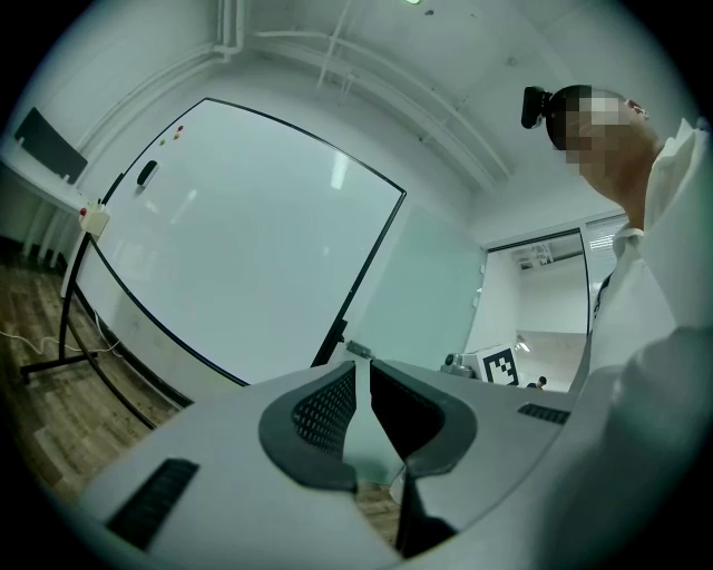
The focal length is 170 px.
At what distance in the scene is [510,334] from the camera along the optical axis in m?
2.069

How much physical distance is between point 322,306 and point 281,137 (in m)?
0.699

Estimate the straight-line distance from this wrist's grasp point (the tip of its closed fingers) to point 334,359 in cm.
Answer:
110.2

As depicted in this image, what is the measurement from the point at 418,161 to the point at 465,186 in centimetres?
81.7

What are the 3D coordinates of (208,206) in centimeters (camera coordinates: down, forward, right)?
(-25.9, 42.7, -50.4)

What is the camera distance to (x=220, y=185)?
0.441m

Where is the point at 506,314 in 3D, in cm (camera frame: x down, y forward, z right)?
(47.2, 204.0, 222.6)

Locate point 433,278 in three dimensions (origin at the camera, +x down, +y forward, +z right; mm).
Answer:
(-36, 1311, 617)

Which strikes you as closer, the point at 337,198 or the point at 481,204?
the point at 337,198

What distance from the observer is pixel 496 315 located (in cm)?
192.3

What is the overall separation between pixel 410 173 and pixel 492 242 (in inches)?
43.24

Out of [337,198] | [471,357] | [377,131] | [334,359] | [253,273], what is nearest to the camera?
[471,357]

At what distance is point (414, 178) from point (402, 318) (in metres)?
1.448

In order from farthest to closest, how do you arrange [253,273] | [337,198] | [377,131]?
[377,131] > [337,198] > [253,273]

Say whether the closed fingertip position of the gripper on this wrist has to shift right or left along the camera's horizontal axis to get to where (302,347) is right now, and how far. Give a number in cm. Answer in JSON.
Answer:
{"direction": "left", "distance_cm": 18.4}

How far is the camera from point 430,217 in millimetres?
1404

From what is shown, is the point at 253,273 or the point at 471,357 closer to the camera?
the point at 471,357

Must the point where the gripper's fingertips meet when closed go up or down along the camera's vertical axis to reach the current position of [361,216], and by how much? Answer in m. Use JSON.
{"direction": "up", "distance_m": 0.303}

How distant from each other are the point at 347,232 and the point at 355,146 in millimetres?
1389

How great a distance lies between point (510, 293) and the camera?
2.146 meters

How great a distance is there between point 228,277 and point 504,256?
3227 mm

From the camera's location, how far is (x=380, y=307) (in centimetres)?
119.4

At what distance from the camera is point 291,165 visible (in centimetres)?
52.9

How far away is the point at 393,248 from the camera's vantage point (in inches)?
50.57

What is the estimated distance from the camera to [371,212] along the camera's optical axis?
616 mm

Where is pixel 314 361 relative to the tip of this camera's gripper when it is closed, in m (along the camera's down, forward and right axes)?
(0.197, 0.391, -0.148)

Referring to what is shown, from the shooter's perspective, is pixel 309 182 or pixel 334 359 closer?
pixel 309 182
